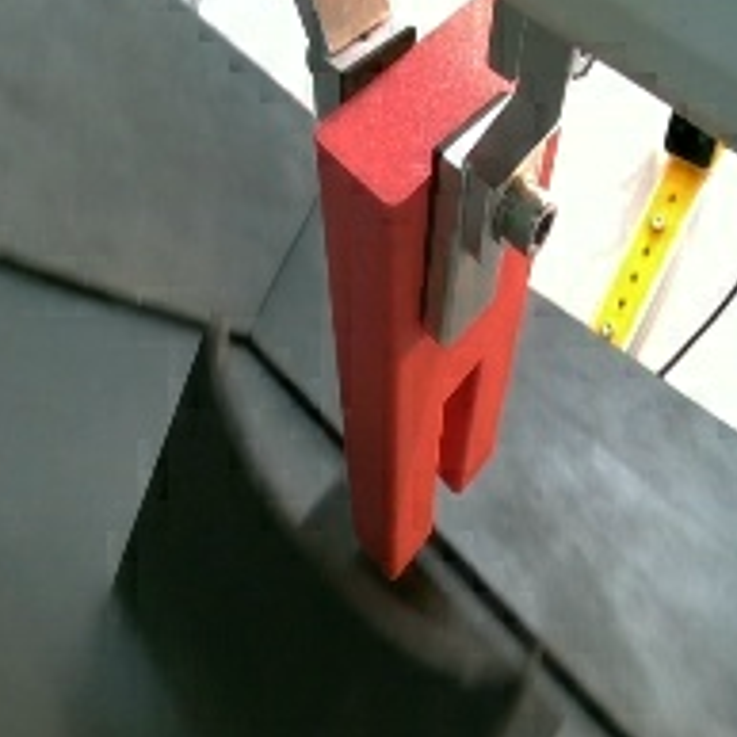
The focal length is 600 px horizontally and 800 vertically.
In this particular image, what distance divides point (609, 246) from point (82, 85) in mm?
450

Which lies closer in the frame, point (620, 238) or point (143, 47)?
point (143, 47)

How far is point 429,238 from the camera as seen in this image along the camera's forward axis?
0.119 m

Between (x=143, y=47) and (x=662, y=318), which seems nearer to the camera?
(x=143, y=47)

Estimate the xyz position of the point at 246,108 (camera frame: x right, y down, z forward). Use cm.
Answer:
(-10.7, -17.1, 52.7)

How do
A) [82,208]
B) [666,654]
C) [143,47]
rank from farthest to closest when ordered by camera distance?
[143,47] → [82,208] → [666,654]

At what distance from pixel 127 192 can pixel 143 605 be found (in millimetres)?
283

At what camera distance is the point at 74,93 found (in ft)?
1.271

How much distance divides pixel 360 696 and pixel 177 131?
39.8 cm

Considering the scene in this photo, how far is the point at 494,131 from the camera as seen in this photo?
0.350 feet

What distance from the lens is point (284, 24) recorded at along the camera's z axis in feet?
2.716

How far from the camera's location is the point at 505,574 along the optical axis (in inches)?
14.23

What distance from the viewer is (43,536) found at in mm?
195

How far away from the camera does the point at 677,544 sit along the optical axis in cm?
36.7

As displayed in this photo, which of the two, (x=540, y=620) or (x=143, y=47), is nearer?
(x=540, y=620)

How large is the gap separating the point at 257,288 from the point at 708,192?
39.4 centimetres

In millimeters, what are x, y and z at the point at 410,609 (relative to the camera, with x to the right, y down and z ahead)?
(17, 72, 236)

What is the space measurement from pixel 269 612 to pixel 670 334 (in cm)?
48.0

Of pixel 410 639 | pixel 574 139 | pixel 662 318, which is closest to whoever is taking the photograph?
pixel 410 639

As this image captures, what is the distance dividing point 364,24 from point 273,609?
0.110 meters

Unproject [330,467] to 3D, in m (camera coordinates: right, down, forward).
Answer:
(-0.025, 0.049, 0.396)

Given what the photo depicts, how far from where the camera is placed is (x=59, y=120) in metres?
0.376

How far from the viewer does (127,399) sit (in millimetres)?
306
